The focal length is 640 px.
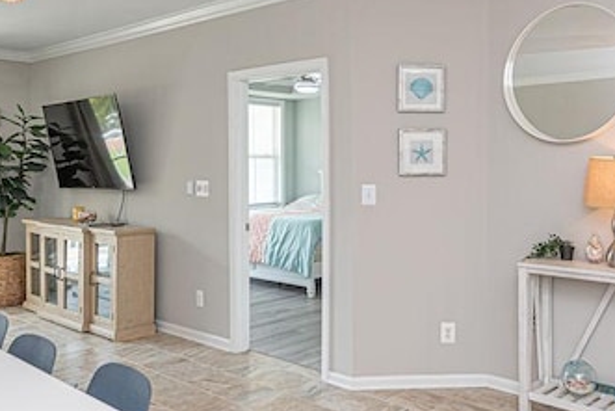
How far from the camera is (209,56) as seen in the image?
465 cm

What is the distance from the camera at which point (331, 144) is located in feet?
12.5

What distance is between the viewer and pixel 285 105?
351 inches

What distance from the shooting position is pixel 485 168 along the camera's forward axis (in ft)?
11.9

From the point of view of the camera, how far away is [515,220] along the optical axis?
3504 mm

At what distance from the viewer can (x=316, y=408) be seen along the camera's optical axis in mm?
3502

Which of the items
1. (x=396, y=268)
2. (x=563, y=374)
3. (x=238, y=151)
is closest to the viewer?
(x=563, y=374)

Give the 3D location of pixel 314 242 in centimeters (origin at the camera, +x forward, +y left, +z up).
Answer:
(612, -9, -35)

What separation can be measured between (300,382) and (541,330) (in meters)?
1.46

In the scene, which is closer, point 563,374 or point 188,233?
point 563,374

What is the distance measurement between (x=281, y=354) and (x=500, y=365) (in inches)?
61.2

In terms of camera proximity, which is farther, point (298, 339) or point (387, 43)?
point (298, 339)

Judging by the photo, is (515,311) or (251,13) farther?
(251,13)

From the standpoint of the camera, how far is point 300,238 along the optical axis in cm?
620

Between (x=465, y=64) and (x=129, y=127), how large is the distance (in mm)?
3027

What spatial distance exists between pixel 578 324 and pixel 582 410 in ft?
1.60

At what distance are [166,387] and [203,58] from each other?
2282 millimetres

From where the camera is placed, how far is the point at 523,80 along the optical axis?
341cm

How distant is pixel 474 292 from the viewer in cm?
367

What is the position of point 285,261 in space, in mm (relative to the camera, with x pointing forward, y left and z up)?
(6323, 196, -536)

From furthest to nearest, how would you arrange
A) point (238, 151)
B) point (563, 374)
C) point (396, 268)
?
1. point (238, 151)
2. point (396, 268)
3. point (563, 374)

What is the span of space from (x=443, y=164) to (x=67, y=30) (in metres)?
3.63

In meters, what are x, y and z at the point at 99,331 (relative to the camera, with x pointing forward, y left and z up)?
(5.10, 1.56, -0.95)
